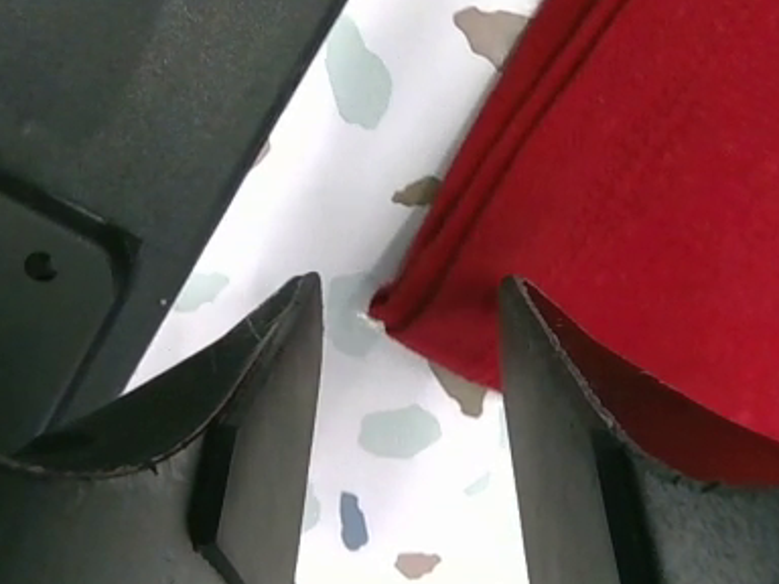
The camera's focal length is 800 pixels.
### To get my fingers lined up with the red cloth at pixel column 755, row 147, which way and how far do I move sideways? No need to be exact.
7 centimetres right.

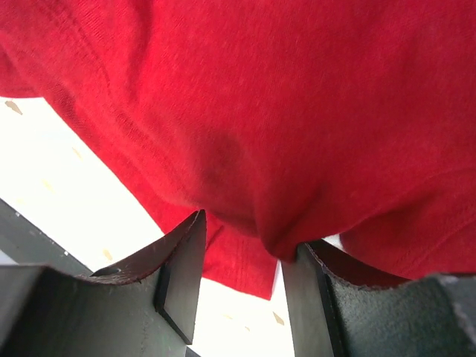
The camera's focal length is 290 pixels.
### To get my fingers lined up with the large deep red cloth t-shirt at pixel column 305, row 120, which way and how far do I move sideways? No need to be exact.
2 centimetres right.

